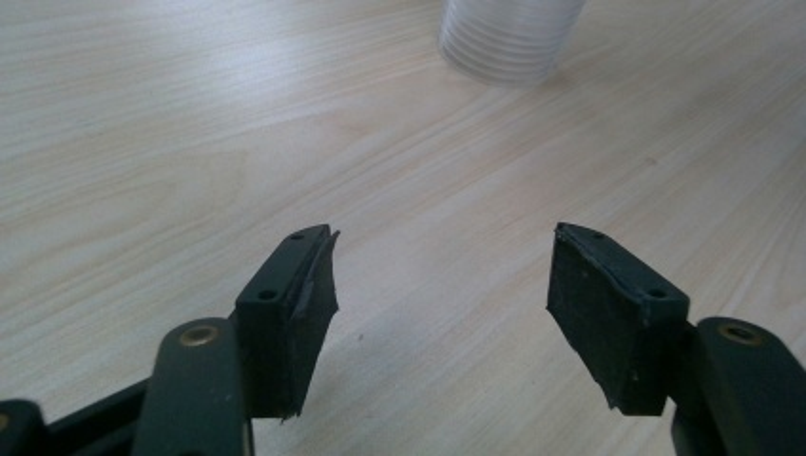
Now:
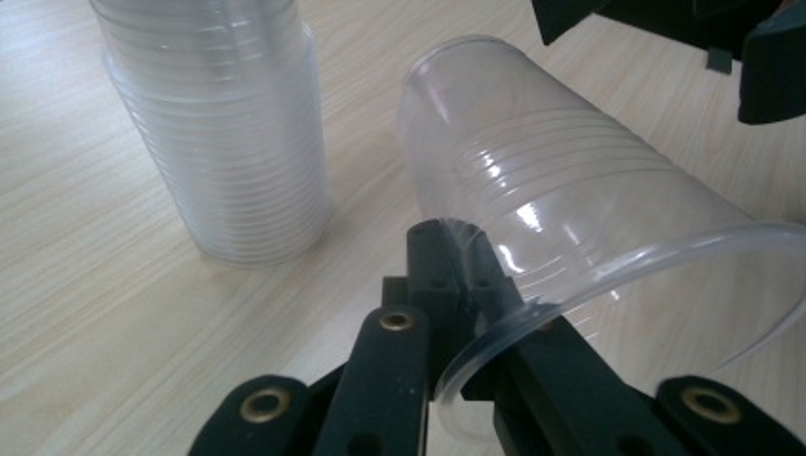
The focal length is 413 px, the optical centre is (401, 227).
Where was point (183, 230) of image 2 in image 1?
[430, 44]
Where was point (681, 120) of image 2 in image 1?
out of view
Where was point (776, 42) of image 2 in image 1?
moved
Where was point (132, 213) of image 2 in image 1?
[387, 22]
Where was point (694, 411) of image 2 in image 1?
on the gripper
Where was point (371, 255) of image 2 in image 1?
[590, 104]
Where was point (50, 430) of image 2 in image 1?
[349, 142]
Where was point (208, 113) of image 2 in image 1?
out of view
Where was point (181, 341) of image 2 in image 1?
[439, 116]
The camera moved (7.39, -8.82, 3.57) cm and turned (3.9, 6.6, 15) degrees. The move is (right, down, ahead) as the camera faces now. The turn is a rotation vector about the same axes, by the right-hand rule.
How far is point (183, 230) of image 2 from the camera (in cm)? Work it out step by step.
Match in image 1: (430, 44)
Lens distortion: small
With the camera's turn undone = (430, 44) rotated by (-3.9, -6.6, -15) degrees = (339, 81)
Shift in x = 339 − 183 = 156 px
Pixels from centre = 339 − 401 = -62 px
Depth = (focal length × move right − pixels from centre × move ahead) ÷ shift = (413 × 7.39 − (-62) × 3.57) ÷ 156 = (3052.07 − (-221.34)) ÷ 156 = 3273.41 ÷ 156 = 21.0 cm
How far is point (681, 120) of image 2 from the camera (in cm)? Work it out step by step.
Match in image 1: out of view, so can't triangulate
Depth by eye ≈ 31.3 cm
